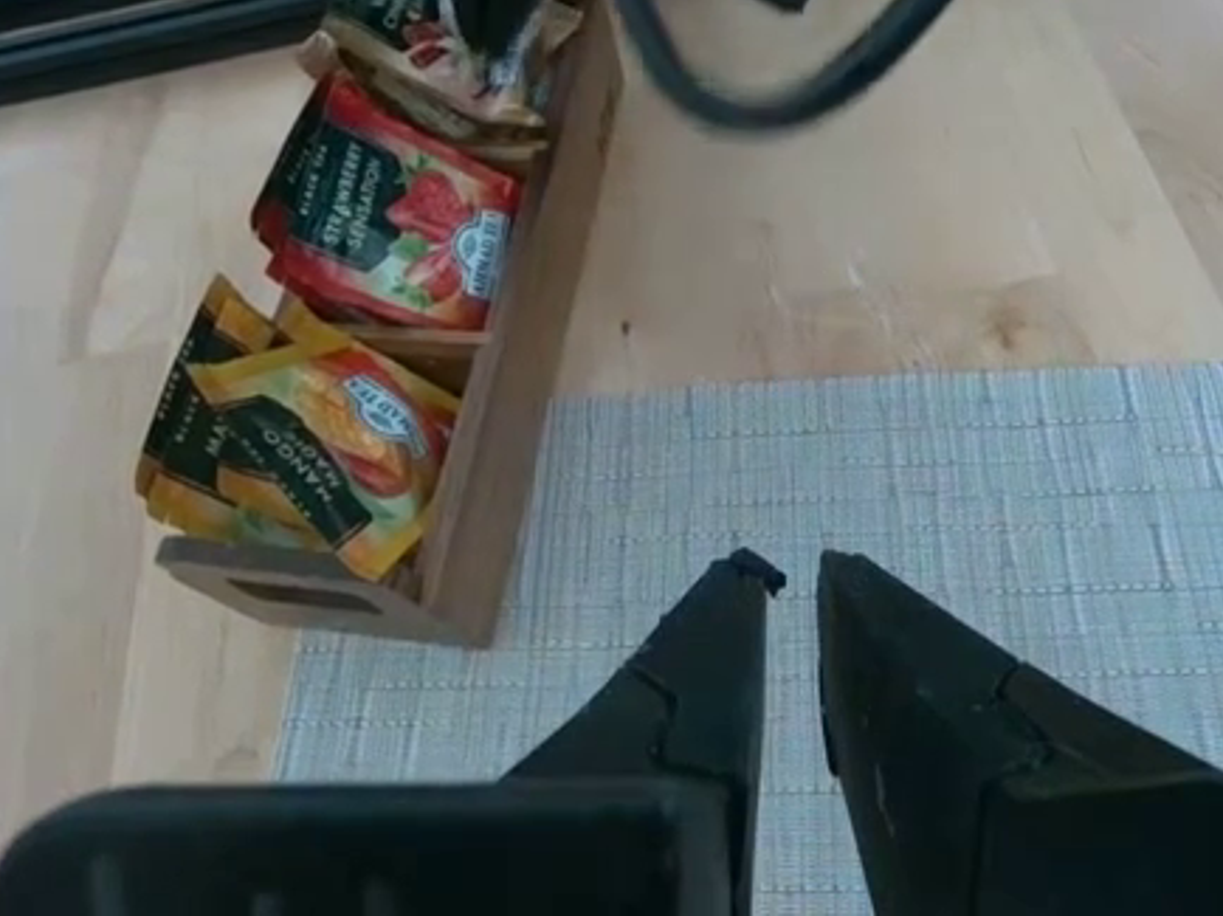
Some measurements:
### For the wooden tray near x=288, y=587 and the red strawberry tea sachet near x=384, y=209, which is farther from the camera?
The red strawberry tea sachet.

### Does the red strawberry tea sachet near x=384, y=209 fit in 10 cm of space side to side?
Yes.

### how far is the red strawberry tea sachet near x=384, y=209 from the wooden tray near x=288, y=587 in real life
11.6 cm.

